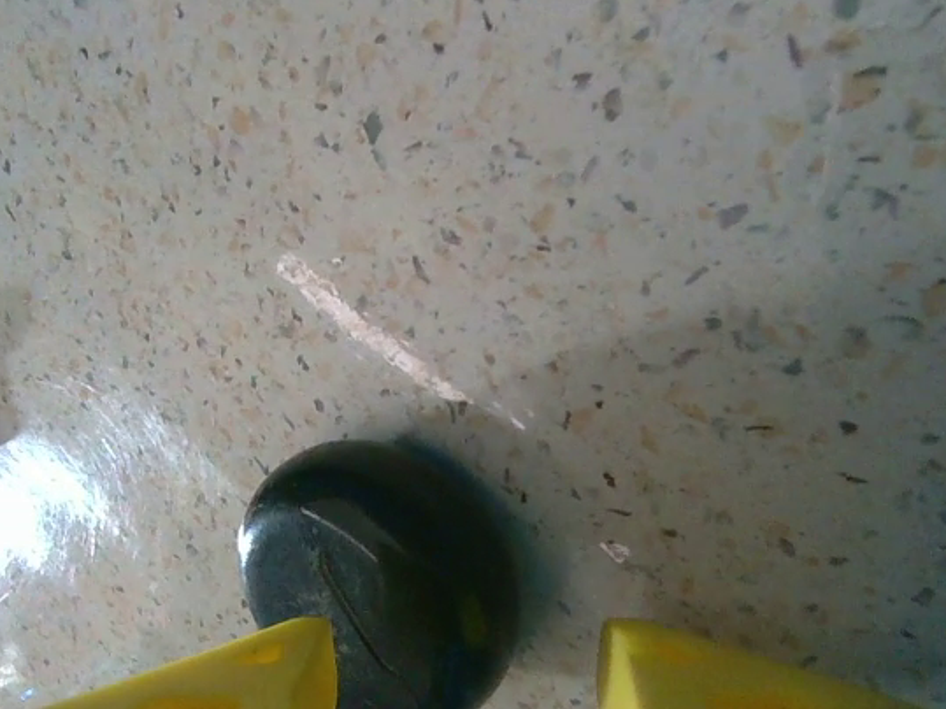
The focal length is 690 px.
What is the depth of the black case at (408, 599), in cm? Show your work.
Real span ≈ 4.6 cm
Endpoints: (283, 465), (494, 690)
Span in the image = sqrt((494 - 283)^2 + (690 - 465)^2) = 308 px
Distance from the camera = focal length * real span / span in the image = 690 * 4.6 / 308 = 10.3 cm
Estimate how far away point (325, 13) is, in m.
0.096
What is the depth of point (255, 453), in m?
0.134
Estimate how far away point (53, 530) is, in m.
0.190
